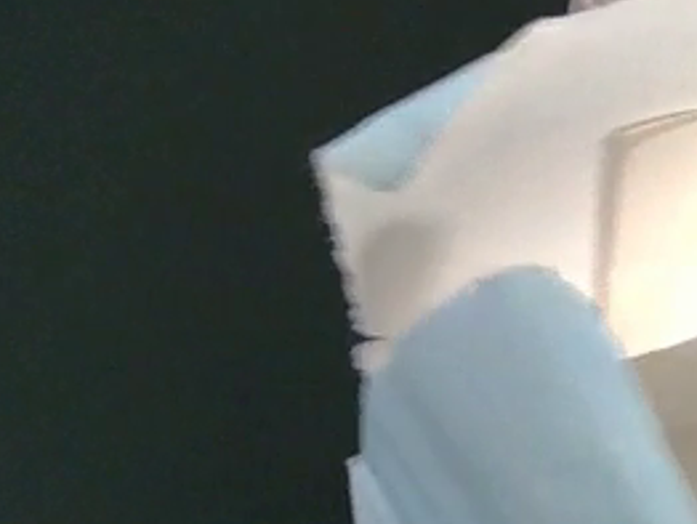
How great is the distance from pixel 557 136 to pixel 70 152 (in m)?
0.291

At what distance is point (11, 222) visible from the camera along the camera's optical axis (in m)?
0.361

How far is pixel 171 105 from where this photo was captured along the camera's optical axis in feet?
1.220

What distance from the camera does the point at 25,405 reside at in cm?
34.4

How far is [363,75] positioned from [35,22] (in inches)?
4.46

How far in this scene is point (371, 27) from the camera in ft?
1.245

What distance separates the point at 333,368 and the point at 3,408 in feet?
0.336

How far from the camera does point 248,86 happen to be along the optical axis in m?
0.374

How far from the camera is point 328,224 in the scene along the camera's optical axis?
0.359 m

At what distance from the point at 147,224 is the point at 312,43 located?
0.086 meters

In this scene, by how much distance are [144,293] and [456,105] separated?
0.269m

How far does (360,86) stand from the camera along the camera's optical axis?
0.373m

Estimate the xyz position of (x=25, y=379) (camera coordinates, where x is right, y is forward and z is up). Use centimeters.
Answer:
(-10.0, 34.6, -3.7)

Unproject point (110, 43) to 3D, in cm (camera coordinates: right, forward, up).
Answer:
(-8.0, 37.9, 7.5)

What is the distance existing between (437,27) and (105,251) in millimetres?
139

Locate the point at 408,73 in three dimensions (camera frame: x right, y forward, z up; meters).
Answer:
(0.022, 0.374, 0.067)

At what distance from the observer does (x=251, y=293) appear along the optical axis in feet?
1.157

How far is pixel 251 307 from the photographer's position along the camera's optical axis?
0.351 meters
